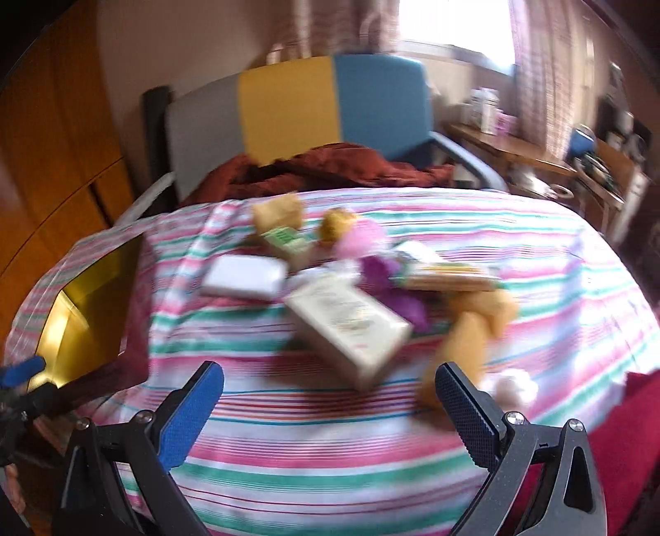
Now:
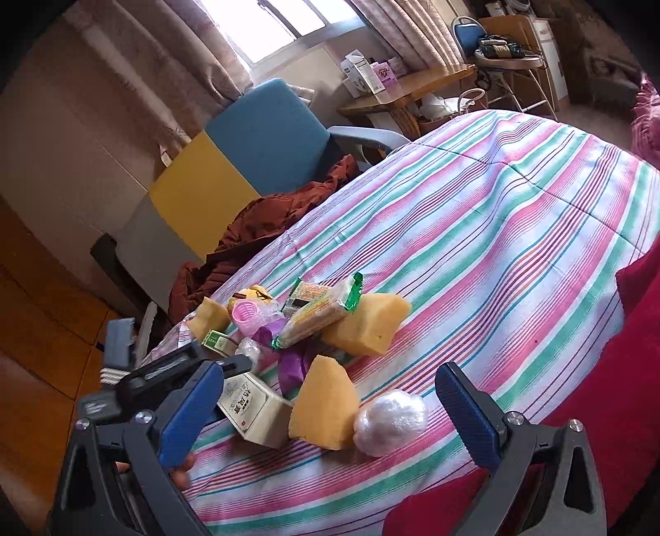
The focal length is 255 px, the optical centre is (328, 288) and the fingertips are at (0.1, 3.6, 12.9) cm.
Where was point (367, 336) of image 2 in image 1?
[503, 317]
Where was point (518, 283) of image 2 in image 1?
[575, 343]
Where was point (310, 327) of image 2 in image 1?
[449, 284]
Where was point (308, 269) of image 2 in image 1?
[413, 233]
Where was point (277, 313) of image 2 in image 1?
[390, 253]
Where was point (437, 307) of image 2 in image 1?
[526, 326]
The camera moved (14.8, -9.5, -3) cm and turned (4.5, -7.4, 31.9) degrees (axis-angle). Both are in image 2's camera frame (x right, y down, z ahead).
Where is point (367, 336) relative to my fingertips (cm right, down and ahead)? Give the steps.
In image 1: (503, 317)
Lens distortion: too large to triangulate
Depth ≈ 20.6 cm
Right of the camera = (x - centre x) * depth / focal length = (367 - 328) * 20.6 / 255 = 3.2 cm
Down from the camera = (y - centre y) * depth / focal length = (336 - 288) * 20.6 / 255 = 3.9 cm
Offset = (right, down, depth) - fingertips = (3.2, 3.9, 20.6) - (0.1, 3.6, 12.9) = (3.1, 0.3, 7.7) cm
Would closing now pinch that exact spot? no
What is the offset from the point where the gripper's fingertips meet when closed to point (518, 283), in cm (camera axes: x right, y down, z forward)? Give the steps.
In image 1: (575, 343)
Lens distortion: too large to triangulate
Depth ≈ 18.1 cm
Right of the camera ≈ 16.9 cm
Down from the camera ≈ -0.4 cm
Offset = (right, down, depth) - fingertips = (16.9, -0.4, 18.1) - (0.1, 3.6, 12.9) = (16.8, -4.0, 5.2) cm
Would closing now pinch that exact spot? no
